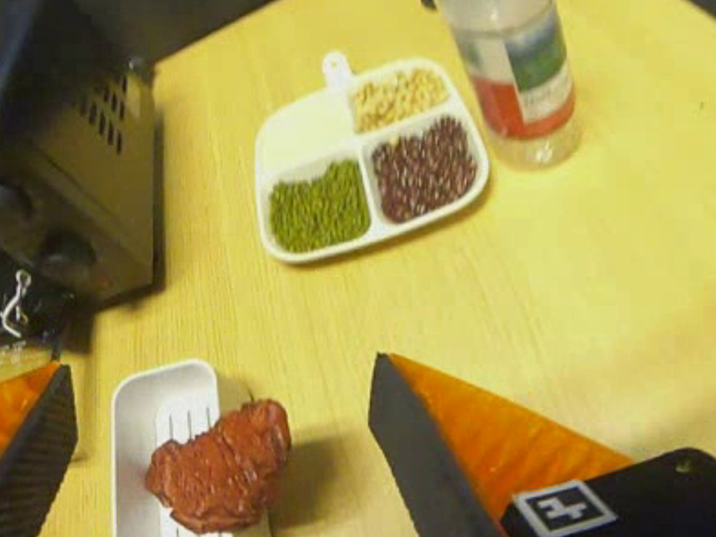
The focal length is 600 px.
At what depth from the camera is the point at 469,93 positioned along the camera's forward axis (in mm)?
384

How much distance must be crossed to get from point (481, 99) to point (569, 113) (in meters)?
0.057

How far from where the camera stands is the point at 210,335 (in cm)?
37.2

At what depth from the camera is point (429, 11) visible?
453 millimetres

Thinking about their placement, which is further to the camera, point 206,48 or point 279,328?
point 206,48

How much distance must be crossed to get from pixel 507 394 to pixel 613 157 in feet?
0.553

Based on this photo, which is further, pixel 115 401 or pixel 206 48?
pixel 206 48

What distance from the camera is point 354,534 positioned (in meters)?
0.271

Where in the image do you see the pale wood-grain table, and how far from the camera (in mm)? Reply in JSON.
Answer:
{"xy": [682, 317], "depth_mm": 270}

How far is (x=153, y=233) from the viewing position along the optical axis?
44.5cm

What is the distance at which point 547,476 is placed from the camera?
10.4 cm

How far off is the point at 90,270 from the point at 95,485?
17.4cm

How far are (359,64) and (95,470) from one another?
0.405 meters

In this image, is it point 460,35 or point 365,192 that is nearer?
point 460,35

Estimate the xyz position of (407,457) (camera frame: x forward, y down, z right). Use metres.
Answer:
(0.134, 0.052, 0.014)

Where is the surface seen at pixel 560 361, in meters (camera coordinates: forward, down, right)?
(0.286, 0.058, 0.104)

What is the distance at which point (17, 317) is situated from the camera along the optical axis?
1.215ft

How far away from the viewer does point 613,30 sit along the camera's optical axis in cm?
37.9
